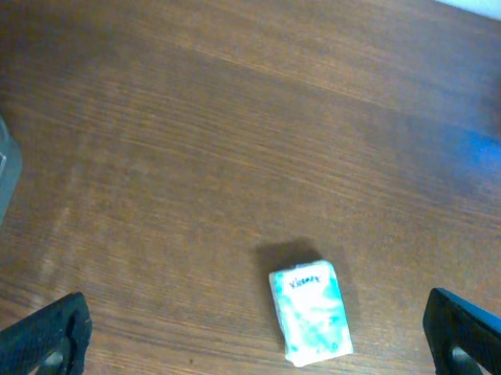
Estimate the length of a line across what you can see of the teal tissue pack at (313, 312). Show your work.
Real size ≈ 5.3 cm
Edge pixels: (279, 320), (342, 306)
Apparent size = √((342 − 279)² + (320 − 306)²) = 65 px
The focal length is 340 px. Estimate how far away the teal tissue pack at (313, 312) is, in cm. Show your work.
Distance = focal length × real size / apparent size = 340 × 5.3 / 65 = 27.7 cm
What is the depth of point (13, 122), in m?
0.304
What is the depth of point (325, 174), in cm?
33.1
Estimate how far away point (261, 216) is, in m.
0.315
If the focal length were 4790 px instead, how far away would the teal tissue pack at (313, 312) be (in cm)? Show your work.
Distance = focal length × real size / apparent size = 4790 × 5.3 / 65 = 390.6 cm
